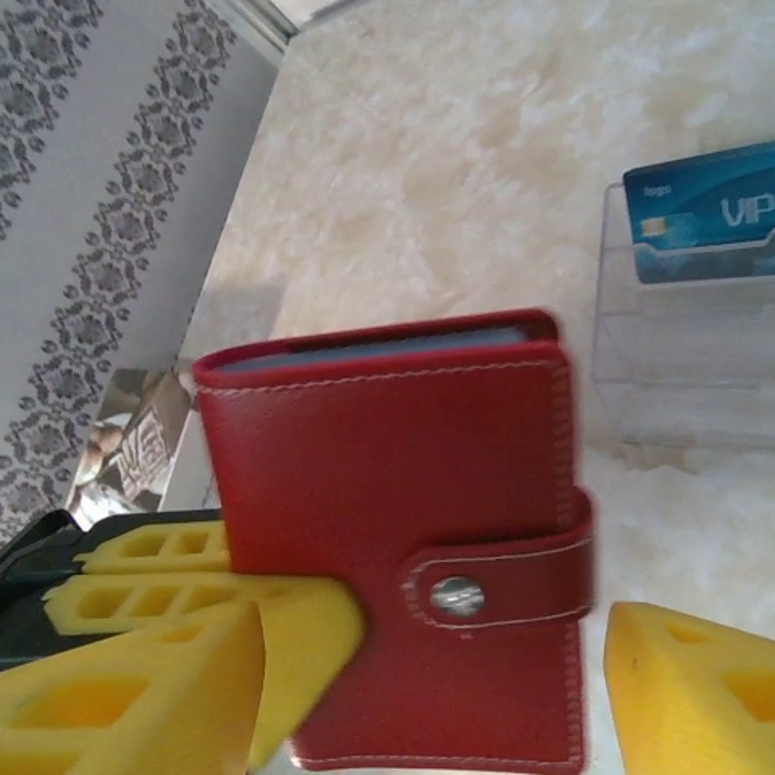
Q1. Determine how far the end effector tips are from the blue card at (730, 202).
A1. 263 mm in a straight line.

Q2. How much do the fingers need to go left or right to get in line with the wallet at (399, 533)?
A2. That's 7 mm to the left.

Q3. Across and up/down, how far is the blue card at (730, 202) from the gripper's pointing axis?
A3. Move 135 mm to the right and 27 mm up.

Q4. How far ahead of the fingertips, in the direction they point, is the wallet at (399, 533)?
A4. Estimated 35 mm.

